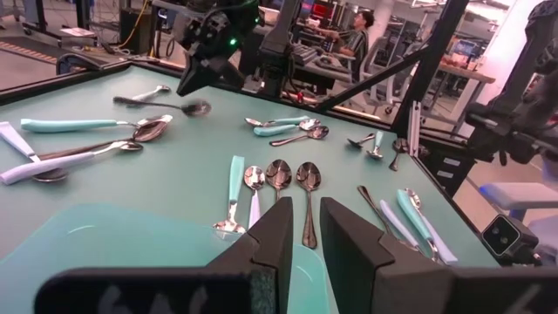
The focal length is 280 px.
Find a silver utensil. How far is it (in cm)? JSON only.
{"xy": [277, 171], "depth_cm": 41.5}
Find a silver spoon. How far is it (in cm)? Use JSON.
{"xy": [309, 177], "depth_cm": 42.9}
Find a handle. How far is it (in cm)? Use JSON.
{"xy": [36, 126], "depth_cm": 36.9}
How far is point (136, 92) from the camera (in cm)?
58.5
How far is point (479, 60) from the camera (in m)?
3.536
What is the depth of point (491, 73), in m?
3.430
